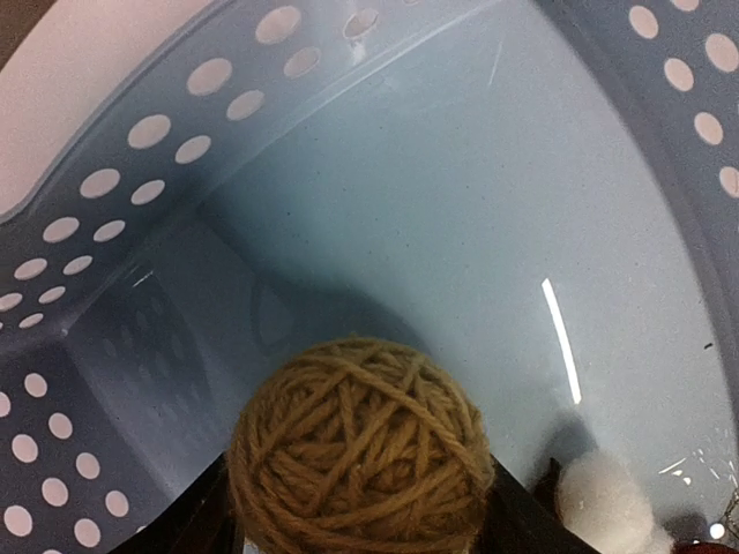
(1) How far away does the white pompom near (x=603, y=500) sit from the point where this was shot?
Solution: approximately 7.7 centimeters
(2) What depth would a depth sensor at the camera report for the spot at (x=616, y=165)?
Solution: approximately 8.7 centimeters
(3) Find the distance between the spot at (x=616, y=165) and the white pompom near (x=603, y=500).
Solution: approximately 8.9 centimeters
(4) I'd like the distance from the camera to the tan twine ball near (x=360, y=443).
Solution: approximately 6.6 centimeters
